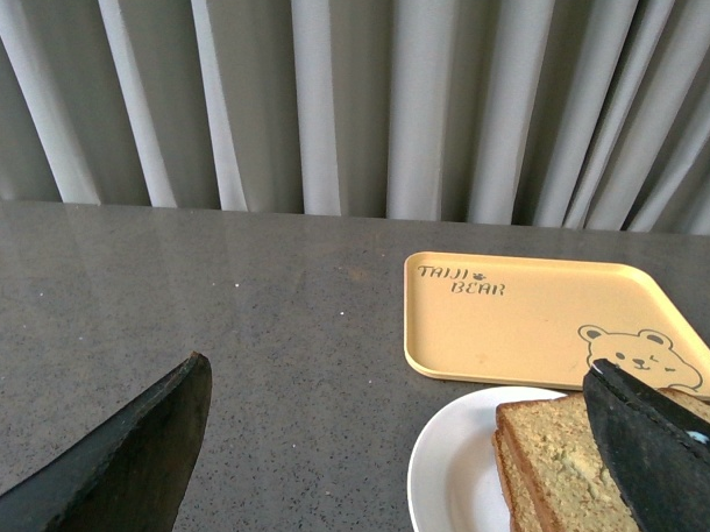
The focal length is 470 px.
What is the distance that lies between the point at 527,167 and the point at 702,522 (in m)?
0.69

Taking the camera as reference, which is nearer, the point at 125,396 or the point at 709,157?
the point at 125,396

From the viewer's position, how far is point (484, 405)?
0.38 m

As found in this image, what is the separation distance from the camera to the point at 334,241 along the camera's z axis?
682mm

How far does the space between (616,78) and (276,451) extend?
0.60 meters

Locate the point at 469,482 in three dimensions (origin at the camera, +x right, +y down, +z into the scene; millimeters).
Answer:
(87, 164, 347)

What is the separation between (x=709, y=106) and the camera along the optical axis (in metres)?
0.60

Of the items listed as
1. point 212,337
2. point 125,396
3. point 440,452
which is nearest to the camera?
point 440,452

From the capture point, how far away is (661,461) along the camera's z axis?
0.08m

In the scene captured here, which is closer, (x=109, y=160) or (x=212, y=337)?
(x=212, y=337)

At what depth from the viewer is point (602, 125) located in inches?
24.49

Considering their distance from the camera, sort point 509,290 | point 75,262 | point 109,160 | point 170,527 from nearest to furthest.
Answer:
point 170,527 < point 509,290 < point 75,262 < point 109,160

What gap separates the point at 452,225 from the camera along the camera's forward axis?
727 millimetres

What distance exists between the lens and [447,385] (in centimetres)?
43.8

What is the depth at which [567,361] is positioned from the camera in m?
0.47

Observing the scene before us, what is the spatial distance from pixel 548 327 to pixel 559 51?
36.4 cm

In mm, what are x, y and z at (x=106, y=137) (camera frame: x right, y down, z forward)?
(-400, -206, 742)

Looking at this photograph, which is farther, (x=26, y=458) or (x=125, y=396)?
(x=125, y=396)

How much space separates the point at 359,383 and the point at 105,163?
59.7 cm

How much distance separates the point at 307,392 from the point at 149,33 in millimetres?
523

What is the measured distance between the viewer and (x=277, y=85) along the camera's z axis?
2.186 ft

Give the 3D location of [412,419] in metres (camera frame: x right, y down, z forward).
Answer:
(0.051, 0.135, 0.405)

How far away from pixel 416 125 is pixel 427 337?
0.31m
